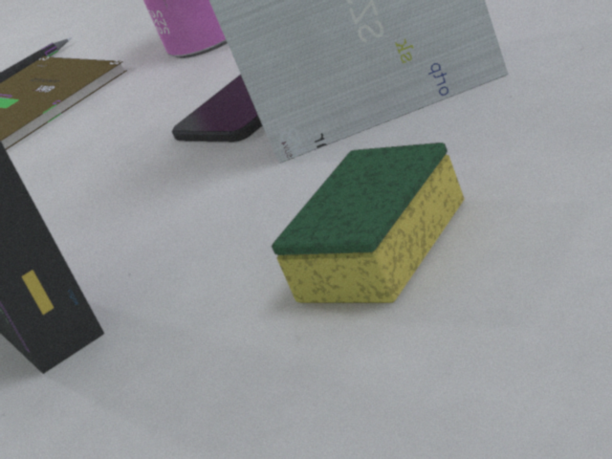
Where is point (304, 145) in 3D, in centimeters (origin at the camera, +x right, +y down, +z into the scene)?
(-0.1, -5.1, 75.9)

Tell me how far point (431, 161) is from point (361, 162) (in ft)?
0.139

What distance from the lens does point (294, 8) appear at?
720mm

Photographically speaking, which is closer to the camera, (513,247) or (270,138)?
(513,247)

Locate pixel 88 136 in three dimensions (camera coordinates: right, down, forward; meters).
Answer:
(-0.164, -0.070, 0.936)

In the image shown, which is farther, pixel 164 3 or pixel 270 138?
pixel 164 3

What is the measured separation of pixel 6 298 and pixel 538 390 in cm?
27.9

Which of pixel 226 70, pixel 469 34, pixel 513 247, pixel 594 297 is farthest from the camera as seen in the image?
pixel 226 70

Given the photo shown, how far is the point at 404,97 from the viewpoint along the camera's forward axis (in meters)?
0.751

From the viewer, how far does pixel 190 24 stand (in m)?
0.988

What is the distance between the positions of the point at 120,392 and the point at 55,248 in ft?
0.276

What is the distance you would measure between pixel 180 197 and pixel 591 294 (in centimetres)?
32.1

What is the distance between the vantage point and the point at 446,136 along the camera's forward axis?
71.1cm

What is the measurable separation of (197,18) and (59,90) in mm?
136

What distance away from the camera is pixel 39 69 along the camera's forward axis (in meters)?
1.107

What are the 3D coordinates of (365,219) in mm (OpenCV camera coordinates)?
(28, -5, 582)

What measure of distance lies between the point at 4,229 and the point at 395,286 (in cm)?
19.6

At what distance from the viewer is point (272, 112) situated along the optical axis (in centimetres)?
74.7

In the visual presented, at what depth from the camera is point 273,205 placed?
2.351 ft

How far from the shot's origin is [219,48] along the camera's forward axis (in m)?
1.001

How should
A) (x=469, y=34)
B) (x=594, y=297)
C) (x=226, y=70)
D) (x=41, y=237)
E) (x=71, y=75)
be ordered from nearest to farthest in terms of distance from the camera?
(x=594, y=297), (x=41, y=237), (x=469, y=34), (x=226, y=70), (x=71, y=75)

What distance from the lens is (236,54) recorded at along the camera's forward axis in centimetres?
72.9
